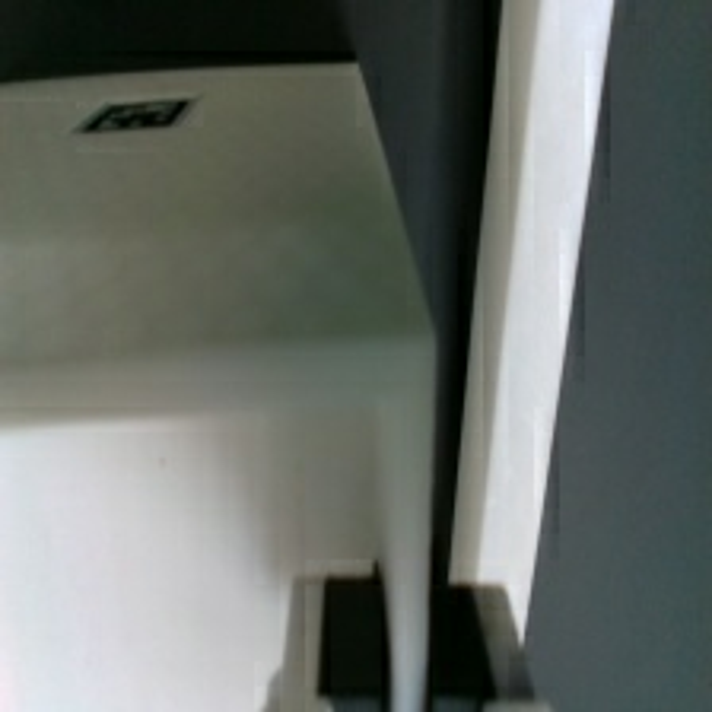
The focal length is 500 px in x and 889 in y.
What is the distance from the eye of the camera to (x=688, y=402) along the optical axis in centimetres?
20.4

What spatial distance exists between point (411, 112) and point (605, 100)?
0.067 m

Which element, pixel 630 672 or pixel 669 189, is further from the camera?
pixel 630 672

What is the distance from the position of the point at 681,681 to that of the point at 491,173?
18.0 centimetres

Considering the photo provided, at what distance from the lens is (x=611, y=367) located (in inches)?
7.75

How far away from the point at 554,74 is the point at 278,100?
7.8cm

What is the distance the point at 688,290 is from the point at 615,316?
28 millimetres

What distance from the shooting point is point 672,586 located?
226mm

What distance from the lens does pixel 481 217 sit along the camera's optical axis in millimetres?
179

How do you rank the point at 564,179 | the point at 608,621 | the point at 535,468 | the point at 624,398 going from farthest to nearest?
the point at 608,621, the point at 624,398, the point at 535,468, the point at 564,179

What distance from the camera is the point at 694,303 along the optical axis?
19.3cm

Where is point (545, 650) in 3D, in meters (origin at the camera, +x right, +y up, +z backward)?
(0.083, -0.076, -0.228)

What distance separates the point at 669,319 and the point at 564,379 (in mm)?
42

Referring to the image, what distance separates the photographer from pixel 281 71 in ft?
0.526

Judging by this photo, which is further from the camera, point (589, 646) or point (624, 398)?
point (589, 646)

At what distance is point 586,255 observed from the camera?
18.5 cm

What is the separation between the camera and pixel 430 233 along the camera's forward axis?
0.588 feet

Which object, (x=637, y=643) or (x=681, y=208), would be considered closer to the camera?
(x=681, y=208)

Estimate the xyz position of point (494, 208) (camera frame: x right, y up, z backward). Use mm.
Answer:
(44, 27, -167)

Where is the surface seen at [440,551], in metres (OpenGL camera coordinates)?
(0.033, -0.048, -0.212)

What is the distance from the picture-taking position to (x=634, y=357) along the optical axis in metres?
0.197

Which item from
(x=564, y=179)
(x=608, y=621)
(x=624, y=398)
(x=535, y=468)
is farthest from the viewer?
(x=608, y=621)
